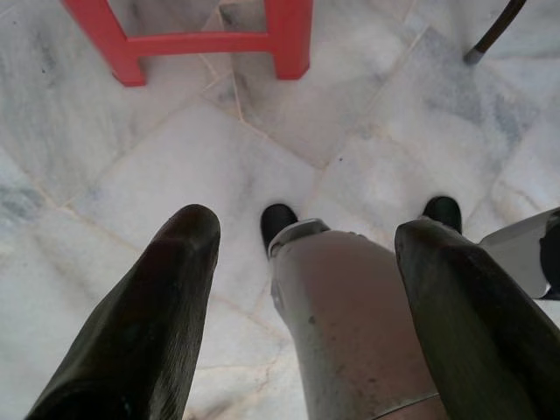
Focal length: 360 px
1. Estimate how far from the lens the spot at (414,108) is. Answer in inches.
25.1 in.
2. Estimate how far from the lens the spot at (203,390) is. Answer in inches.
25.0 in.
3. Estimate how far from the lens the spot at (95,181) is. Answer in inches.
24.4 in.
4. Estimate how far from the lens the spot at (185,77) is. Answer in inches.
24.4 in.
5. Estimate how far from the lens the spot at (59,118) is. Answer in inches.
24.2 in.
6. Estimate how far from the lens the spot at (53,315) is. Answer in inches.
24.7 in.
